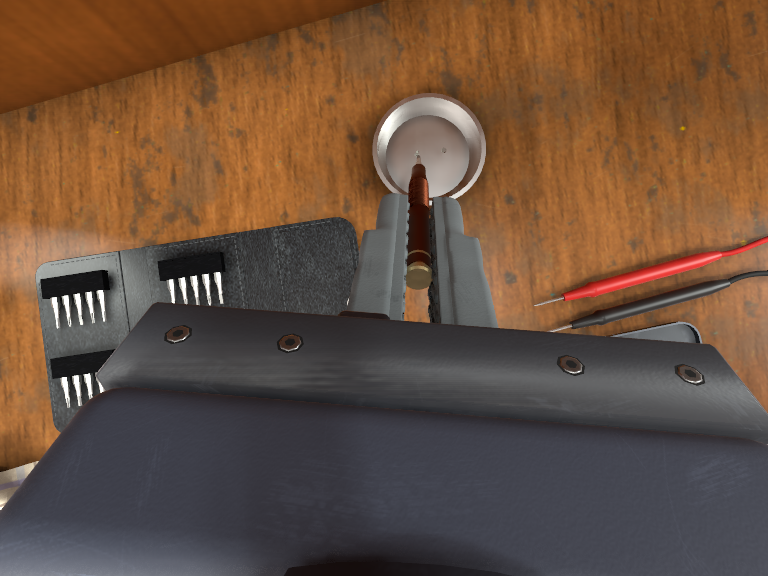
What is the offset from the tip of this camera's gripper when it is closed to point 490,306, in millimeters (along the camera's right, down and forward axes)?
(14, 33, -58)

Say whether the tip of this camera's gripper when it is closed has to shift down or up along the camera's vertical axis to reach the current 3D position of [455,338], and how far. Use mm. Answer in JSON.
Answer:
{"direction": "down", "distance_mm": 38}

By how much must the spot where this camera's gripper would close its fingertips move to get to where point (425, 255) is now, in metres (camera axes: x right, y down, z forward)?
(0.000, 0.017, -0.030)

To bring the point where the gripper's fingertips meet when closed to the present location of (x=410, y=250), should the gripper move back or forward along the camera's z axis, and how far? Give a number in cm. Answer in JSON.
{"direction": "back", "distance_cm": 2.7}

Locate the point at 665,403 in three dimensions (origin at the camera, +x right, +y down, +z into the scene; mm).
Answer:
(46, 19, 66)

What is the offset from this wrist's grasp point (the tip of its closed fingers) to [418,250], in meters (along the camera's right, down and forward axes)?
(-0.002, 0.016, -0.029)

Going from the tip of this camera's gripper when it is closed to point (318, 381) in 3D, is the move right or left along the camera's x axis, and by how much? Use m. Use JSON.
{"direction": "left", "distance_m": 0.025}

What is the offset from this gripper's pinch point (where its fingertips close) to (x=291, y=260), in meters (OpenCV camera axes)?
(-0.069, 0.012, 0.080)

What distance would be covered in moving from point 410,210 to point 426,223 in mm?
12

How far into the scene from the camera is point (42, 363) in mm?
247

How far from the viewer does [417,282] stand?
0.420ft

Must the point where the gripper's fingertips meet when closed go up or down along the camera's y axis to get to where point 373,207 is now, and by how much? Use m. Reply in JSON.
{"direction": "up", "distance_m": 0.021}

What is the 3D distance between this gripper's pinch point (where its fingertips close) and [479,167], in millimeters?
89

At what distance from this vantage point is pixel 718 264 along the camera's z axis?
0.777ft

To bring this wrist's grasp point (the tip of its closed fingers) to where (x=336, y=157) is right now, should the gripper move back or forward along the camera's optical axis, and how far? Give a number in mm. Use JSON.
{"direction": "forward", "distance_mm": 84}

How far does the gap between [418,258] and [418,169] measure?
0.246ft

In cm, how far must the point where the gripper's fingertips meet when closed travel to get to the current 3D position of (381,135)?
9.6

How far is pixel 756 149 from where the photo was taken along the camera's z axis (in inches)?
9.37

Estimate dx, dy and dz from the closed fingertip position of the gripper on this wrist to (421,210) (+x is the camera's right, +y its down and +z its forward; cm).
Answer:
(0.1, -0.2, -0.6)
